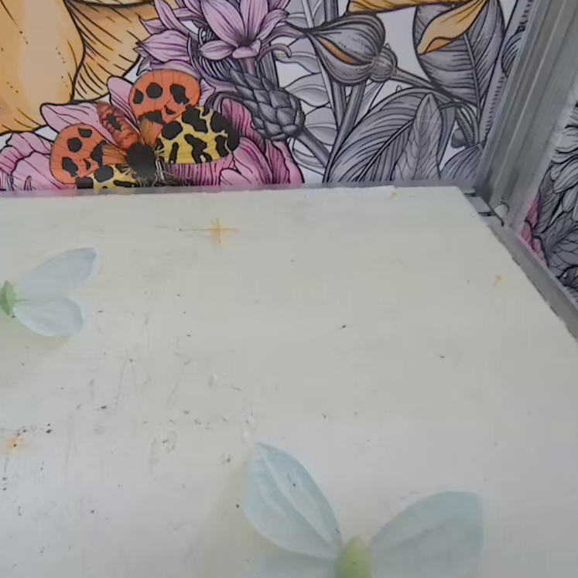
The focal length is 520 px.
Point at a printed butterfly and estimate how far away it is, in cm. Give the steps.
Location: (122, 154)
Edges: (75, 185), (200, 105)
Size in the image = sqrt((200 - 75)**2 + (185 - 105)**2) = 148 px
Physical size ~ 12.1 cm
Depth = focal length * physical size / size in the image = 520 * 12.1 / 148 = 42.5 cm
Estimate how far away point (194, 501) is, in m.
0.22
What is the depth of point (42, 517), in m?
0.22
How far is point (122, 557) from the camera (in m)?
0.21
